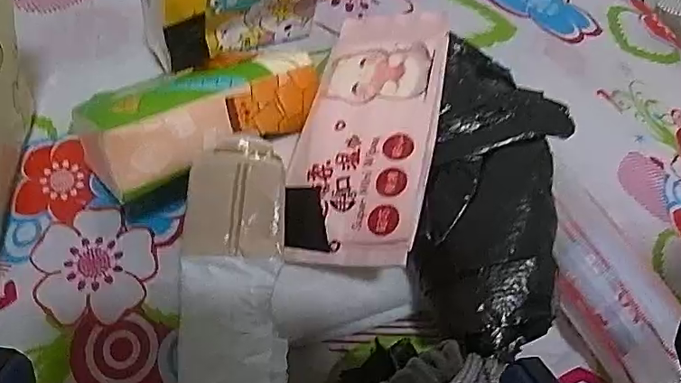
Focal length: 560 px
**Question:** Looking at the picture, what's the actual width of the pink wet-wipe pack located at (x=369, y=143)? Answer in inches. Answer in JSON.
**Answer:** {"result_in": 1.5}

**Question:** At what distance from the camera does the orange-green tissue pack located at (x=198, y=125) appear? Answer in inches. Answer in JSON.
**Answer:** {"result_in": 6.2}

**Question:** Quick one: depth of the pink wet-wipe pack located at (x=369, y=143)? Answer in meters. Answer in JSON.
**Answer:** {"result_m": 0.152}

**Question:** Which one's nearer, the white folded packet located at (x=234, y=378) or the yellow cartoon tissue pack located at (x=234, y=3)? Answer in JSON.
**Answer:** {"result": "white folded packet"}

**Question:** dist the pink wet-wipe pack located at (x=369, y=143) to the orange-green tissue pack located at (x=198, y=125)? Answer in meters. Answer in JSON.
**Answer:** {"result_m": 0.049}

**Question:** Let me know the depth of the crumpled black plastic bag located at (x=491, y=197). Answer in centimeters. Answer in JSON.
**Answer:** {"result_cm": 14.7}

